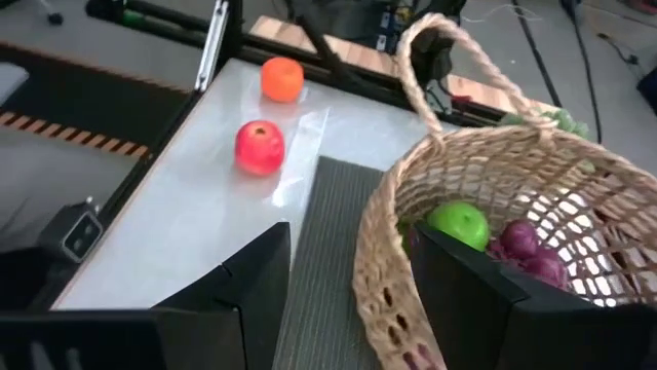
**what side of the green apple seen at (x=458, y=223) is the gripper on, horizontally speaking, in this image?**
Left

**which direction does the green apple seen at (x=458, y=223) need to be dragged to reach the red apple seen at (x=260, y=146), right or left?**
Left

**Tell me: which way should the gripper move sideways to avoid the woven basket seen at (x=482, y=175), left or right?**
Left

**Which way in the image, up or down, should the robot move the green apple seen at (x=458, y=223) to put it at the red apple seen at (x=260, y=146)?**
Up

